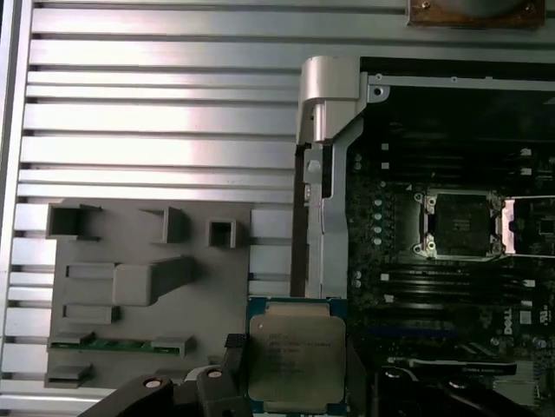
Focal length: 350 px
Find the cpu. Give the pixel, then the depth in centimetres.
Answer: [296, 364], 15.0cm
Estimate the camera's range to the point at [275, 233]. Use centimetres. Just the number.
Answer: 39.2
